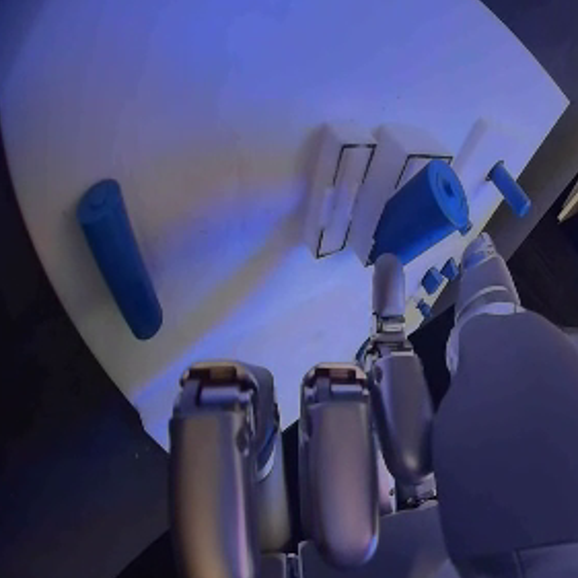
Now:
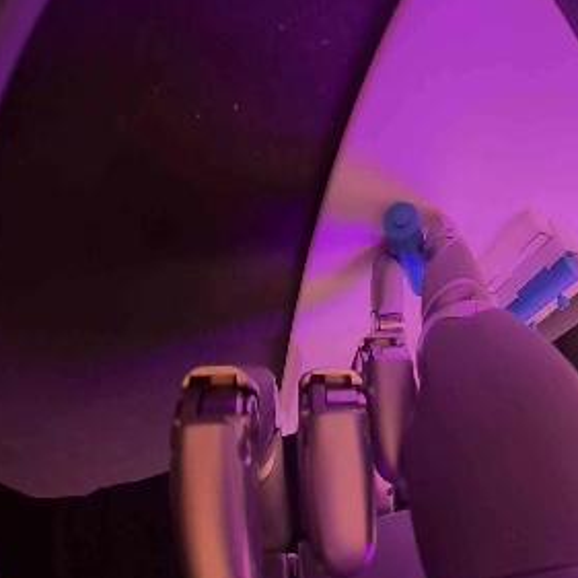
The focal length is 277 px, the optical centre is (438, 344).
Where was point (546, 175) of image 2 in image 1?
[323, 68]
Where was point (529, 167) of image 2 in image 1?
[282, 70]
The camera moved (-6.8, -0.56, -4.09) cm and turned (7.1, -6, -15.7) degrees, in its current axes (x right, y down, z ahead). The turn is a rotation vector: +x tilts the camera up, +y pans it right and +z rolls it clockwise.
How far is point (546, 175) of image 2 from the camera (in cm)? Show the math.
Same point in image 1: (323, 68)
Lens distortion: too large to triangulate
Estimated depth ≈ 12.9 cm
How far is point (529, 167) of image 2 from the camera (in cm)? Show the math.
Same point in image 1: (282, 70)
Lens distortion: too large to triangulate
Estimated depth ≈ 12.0 cm
